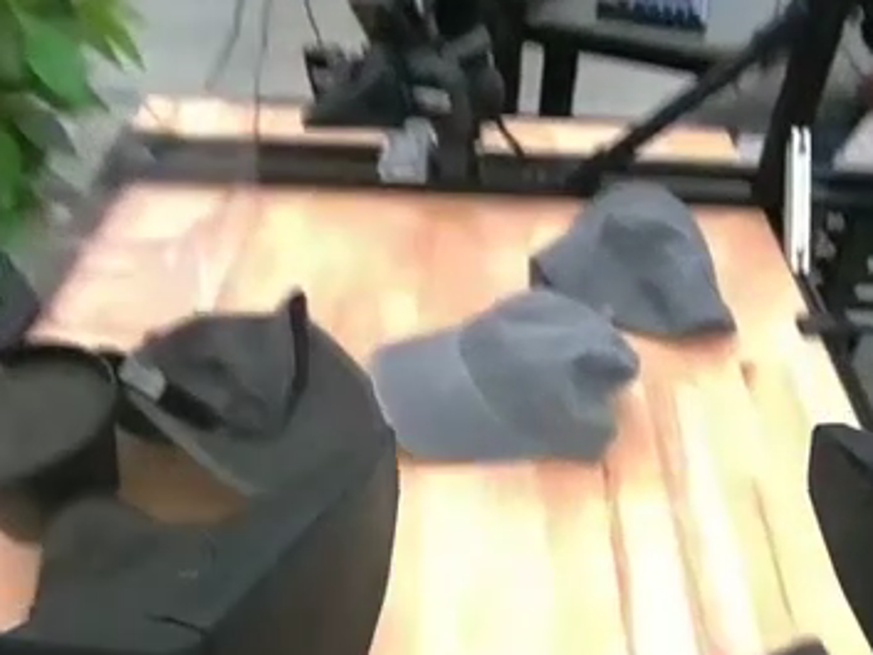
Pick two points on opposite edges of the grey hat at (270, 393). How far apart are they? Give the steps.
True size ≈ 16.6 cm
Opposite edges: (139, 431), (360, 368)
Size in the image = √((360 - 139)² + (431 - 368)²) = 230 px
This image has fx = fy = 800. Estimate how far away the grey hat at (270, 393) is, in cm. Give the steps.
Depth = focal length · true size / size in the image = 800 · 16.6 / 230 = 57.7 cm
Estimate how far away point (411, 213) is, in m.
0.874
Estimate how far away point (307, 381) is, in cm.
64.0
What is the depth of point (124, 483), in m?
0.567
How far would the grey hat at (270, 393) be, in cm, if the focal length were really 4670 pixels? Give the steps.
Depth = focal length · true size / size in the image = 4670 · 16.6 / 230 = 337.1 cm
